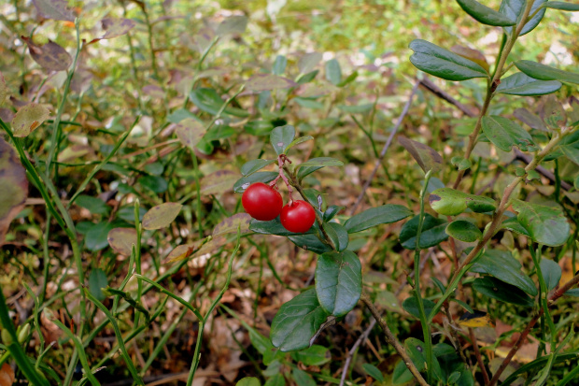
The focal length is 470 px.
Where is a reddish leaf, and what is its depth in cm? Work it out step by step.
Pixel: (49, 55)
Edge pixels: (21, 37), (69, 65)
Apparent span = sqrt((69 - 21)**2 + (65 - 37)**2) = 56 px
Actual span ~ 1.8 cm
Distance from the camera = focal length * actual span / apparent span = 470 * 1.8 / 56 = 15.1 cm
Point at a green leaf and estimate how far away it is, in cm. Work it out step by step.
Pixel: (444, 63)
Edge pixels: (410, 48), (487, 77)
Apparent span = sqrt((487 - 410)**2 + (77 - 48)**2) = 82 px
Actual span ~ 1.9 cm
Distance from the camera = focal length * actual span / apparent span = 470 * 1.9 / 82 = 10.9 cm
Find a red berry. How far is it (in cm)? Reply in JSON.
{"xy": [261, 202], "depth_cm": 9.6}
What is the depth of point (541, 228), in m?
0.090
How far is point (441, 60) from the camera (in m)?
0.108
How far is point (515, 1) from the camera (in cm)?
10.7
